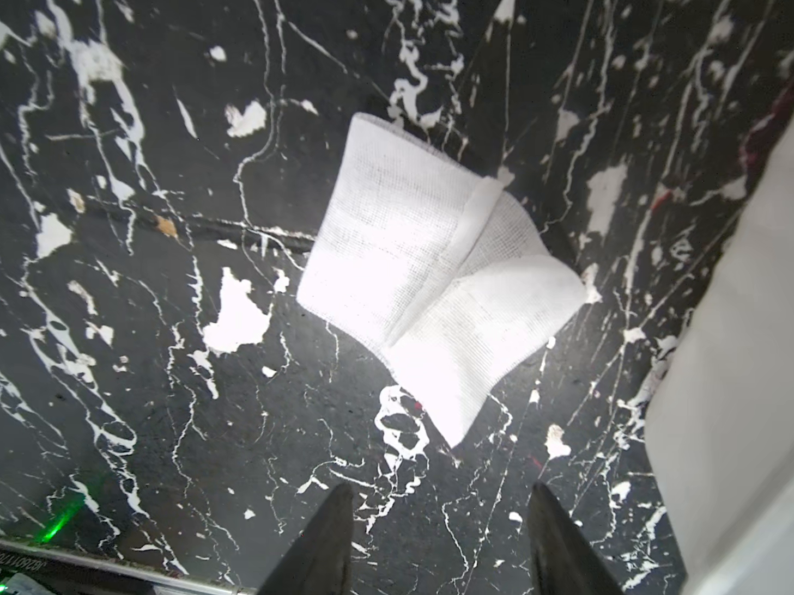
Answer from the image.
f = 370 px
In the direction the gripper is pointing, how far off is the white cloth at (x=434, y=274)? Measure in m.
0.056 m
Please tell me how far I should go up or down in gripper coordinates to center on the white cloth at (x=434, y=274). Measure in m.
0.036 m up
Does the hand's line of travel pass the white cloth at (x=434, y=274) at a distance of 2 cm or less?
no
